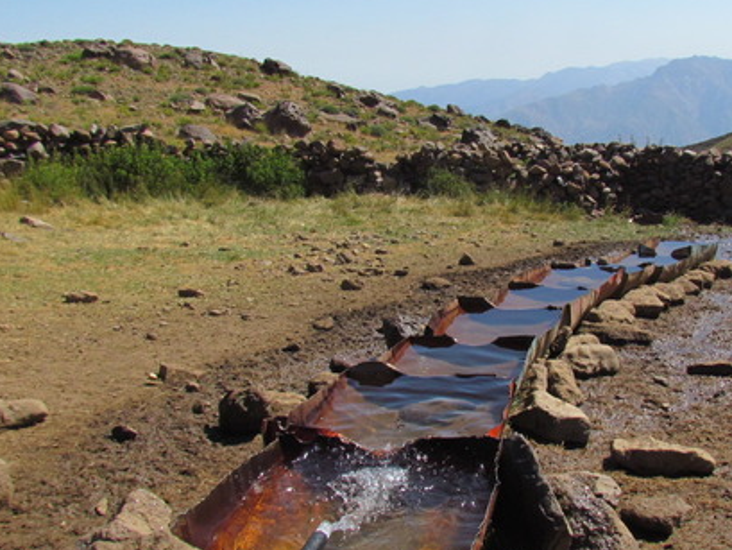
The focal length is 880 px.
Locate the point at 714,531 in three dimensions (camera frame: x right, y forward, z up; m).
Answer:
(1.51, 3.65, -1.11)

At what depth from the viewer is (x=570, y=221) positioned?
14379 mm

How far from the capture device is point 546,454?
4510 millimetres

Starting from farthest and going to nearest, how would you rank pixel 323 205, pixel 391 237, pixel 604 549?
pixel 323 205
pixel 391 237
pixel 604 549

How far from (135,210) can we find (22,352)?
619 cm

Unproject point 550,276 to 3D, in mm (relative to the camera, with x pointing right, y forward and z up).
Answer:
(2032, 9569, -20)

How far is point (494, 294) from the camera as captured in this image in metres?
8.18

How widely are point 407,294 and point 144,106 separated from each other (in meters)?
14.7

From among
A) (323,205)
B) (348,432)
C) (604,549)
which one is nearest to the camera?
(604,549)

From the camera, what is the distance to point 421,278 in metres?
9.32

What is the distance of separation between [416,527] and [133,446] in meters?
1.73

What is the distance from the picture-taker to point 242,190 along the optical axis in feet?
48.5

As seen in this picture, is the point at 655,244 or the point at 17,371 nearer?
the point at 17,371

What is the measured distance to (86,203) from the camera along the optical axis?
12534 mm

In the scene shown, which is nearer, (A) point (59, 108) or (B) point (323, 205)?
(B) point (323, 205)

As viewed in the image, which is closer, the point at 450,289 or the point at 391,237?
the point at 450,289

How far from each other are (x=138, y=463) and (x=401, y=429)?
1389mm

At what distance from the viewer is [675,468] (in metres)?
4.22

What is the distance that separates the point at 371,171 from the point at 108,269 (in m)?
7.06

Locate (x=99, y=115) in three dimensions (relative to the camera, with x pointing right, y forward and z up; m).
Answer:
(-5.73, 20.08, 3.43)

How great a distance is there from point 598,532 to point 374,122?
63.9 feet

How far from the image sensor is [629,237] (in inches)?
502

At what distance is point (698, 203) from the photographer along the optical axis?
16.4m
